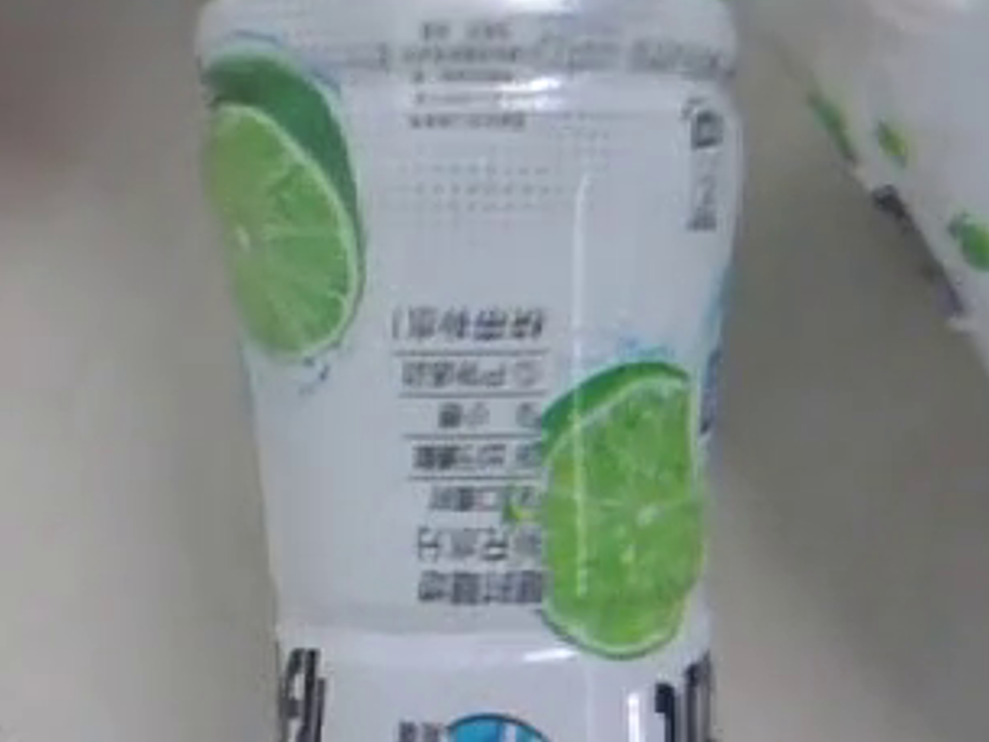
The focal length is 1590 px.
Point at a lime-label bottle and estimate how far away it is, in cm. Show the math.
Location: (491, 685)
Edges: (275, 681), (713, 656)
Size in pixels = sqrt((713 - 275)^2 + (681 - 656)^2) = 439 px
Real size ≈ 5.6 cm
Distance = focal length * real size / size in pixels = 1590 * 5.6 / 439 = 20.3 cm
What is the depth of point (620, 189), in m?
0.181
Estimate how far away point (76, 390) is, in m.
0.259
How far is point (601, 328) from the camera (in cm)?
18.3
